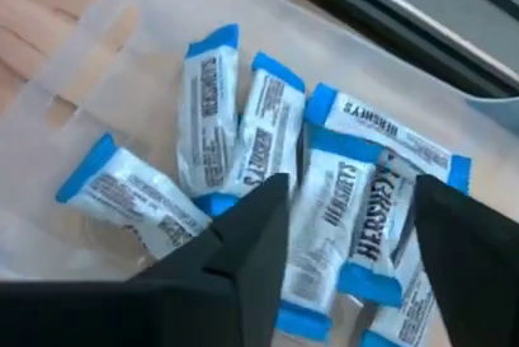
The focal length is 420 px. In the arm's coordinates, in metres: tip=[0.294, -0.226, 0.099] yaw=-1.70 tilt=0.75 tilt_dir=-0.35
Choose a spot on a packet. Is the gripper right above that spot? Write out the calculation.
Packet: pixel (329, 200)
Going straight down, the gripper lands at: (308, 233)
Offset right in the image: about 0.009 m
Offset up in the image: about 0.014 m
Image right, in the arm's axes = (cos(yaw), sin(yaw)) = (cos(-1.70), sin(-1.70)) = (-0.129, -0.992)
Image up, in the arm's axes = (-sin(yaw), cos(yaw)) = (0.992, -0.129)
Move = offset right * image right + offset up * image up = 0.009 * (-0.129, -0.992) + 0.014 * (0.992, -0.129) = (0.013, -0.011) m
New position = tip + move = (0.294, -0.226) + (0.013, -0.011) = (0.307, -0.237) m
Distance to move = sqrt(0.013^2 + (-0.011)^2) = 0.017 m
Lined up (within 0.02 m)? 0.017 < 0.02, so yes
